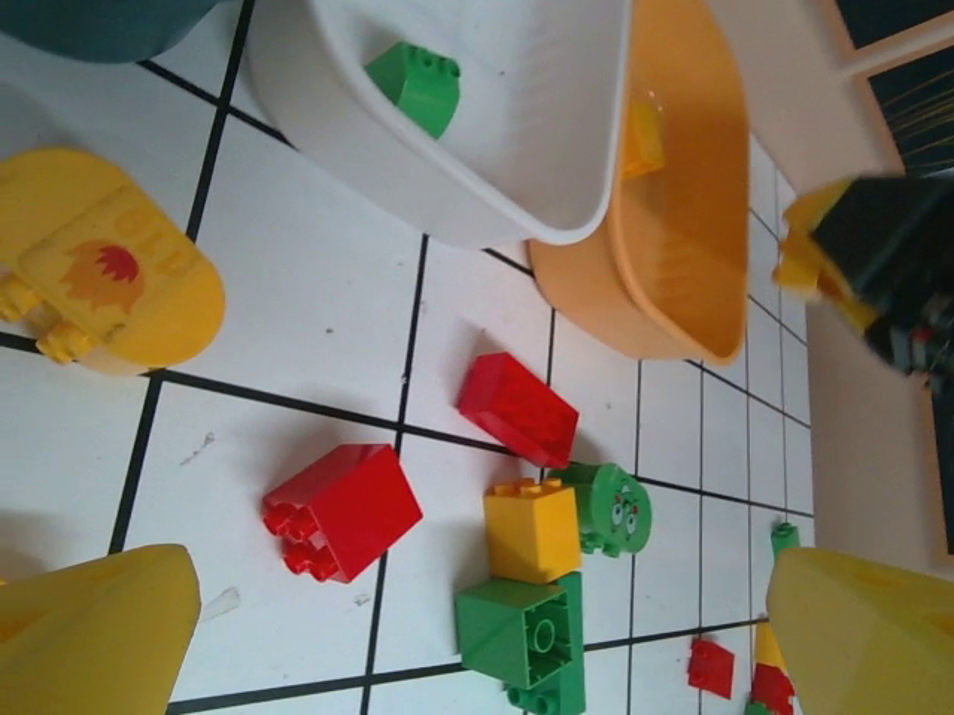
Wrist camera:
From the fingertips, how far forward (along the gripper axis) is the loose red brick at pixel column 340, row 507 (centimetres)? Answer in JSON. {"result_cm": 8.4}
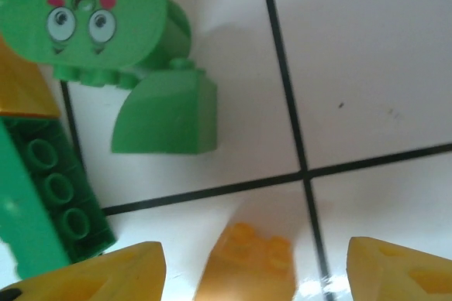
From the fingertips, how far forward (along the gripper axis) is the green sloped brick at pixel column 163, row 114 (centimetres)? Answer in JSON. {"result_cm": 3.0}
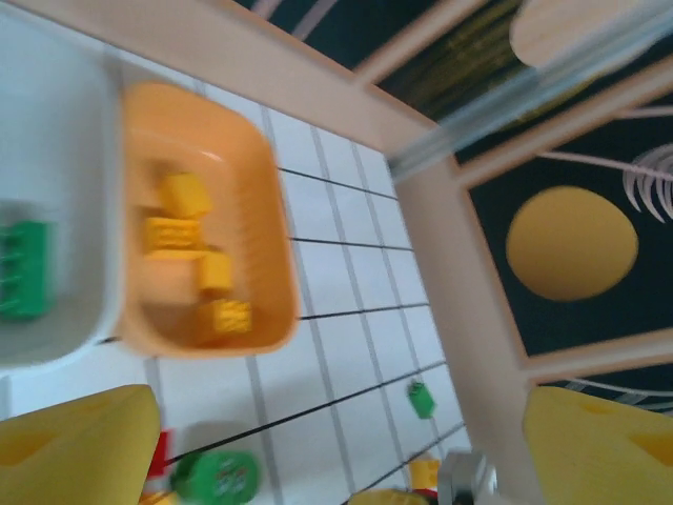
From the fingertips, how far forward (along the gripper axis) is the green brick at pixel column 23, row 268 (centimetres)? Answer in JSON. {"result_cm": 16.3}
